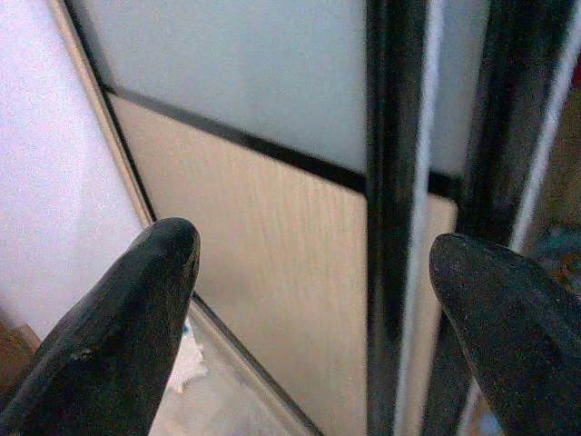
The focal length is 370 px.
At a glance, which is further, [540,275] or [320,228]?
[320,228]

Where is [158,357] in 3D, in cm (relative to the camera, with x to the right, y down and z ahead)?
(-2.6, 2.7, 7.2)

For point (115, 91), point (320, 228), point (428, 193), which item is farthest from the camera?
point (115, 91)

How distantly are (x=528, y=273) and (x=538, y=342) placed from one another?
15 millimetres

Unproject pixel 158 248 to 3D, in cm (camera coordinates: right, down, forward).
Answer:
(-2.9, 0.7, 7.9)

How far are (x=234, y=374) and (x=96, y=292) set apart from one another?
962 mm

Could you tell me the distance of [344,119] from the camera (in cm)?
29.1

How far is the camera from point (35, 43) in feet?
2.556

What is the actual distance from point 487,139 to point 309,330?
0.366 meters

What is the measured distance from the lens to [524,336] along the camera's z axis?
6.5cm

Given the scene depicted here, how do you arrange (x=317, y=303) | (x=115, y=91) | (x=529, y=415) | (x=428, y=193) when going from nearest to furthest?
(x=529, y=415)
(x=428, y=193)
(x=317, y=303)
(x=115, y=91)

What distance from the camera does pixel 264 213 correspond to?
1.520ft

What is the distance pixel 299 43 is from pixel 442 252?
250 millimetres

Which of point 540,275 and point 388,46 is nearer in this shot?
point 540,275

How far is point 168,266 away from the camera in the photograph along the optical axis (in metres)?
0.076

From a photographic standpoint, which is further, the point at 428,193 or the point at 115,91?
the point at 115,91

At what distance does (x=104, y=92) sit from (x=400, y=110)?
2.573 feet

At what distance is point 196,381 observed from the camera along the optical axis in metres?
0.942

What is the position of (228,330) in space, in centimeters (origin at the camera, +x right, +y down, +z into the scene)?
(-16.0, 27.8, 90.9)

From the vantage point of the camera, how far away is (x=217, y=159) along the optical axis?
0.500 m

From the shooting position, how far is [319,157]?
1.101 ft

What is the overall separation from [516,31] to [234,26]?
24.7 centimetres

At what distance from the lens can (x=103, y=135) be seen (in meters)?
0.908
